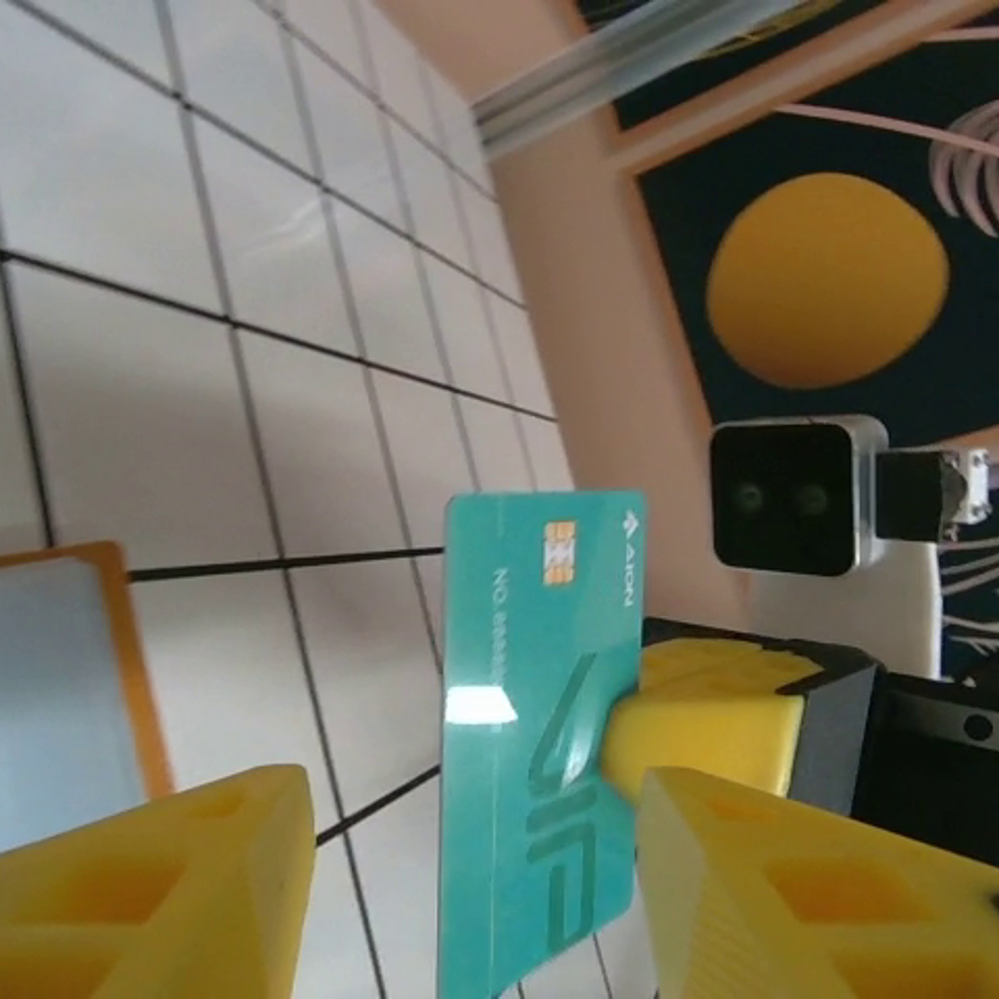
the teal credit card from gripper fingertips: 5 cm.
